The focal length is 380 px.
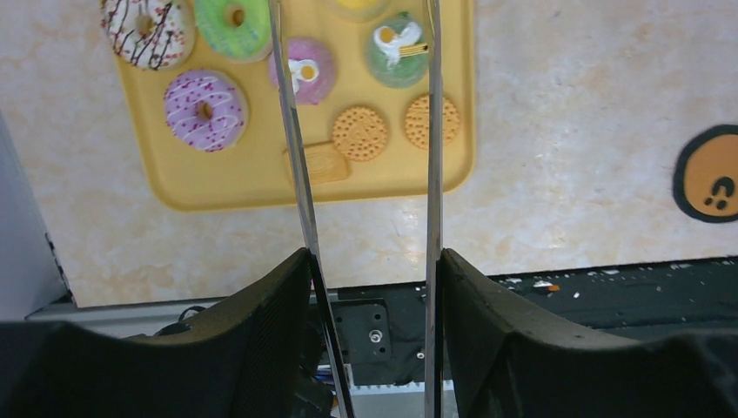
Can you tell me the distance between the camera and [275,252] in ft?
1.259

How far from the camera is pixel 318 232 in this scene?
0.374 meters

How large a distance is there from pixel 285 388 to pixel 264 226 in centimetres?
28.9

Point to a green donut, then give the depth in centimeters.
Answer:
[233, 24], 29.5 centimeters

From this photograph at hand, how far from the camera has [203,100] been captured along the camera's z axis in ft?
1.039

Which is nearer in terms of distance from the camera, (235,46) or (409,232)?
(235,46)

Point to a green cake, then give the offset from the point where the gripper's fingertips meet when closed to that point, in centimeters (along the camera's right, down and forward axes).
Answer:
(393, 54), offset (1.4, -13.8, 14.0)

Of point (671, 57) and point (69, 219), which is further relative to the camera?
point (69, 219)

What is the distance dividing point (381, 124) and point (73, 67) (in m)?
0.289

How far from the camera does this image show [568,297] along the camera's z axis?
1.230 ft

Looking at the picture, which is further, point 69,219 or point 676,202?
point 69,219

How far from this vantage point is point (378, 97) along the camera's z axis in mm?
331

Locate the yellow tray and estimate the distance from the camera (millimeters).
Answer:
[252, 187], 362 millimeters

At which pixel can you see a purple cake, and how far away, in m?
[311, 77], 0.295 m

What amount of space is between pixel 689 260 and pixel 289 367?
1.364ft

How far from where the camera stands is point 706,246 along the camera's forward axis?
353mm

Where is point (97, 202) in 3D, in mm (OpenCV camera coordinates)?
(-284, -7, 379)

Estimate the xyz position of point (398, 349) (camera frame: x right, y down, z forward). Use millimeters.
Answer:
(24, 149, 399)

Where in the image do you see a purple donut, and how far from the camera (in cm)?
(205, 109), 33.2 cm

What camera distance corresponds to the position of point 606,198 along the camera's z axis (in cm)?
34.6

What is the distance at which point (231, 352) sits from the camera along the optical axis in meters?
0.064

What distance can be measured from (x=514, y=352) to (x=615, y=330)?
0.393m
